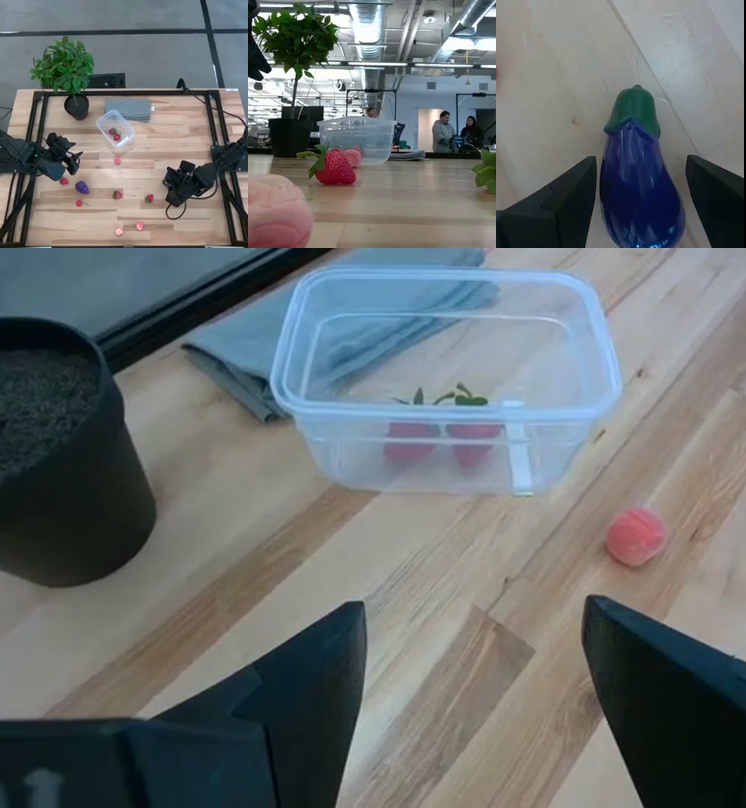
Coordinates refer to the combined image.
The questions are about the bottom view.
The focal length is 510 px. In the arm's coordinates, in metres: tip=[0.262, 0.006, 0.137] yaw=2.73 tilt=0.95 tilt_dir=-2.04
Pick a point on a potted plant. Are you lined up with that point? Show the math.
Potted plant: at (25, 451)
Where the gripper would land if lowered straight down: (427, 756)
Error right in the image ≈ -0.186 m
Error up in the image ≈ 0.112 m
Image right, in the arm's axes = (cos(yaw), sin(yaw)) = (cos(2.73), sin(2.73)) = (-0.916, 0.400)
Image up, in the arm's axes = (-sin(yaw), cos(yaw)) = (-0.400, -0.916)
Move = error right * image right + error up * image up = -0.186 * (-0.916, 0.400) + 0.112 * (-0.400, -0.916) = (0.126, -0.177) m
Goal = tip + move = (0.262, 0.006) + (0.126, -0.177) = (0.388, -0.171) m
Length of the move = sqrt(0.126^2 + (-0.177)^2) = 0.217 m
Lined up (within 0.02 m)? 0.217 >= 0.02, so no
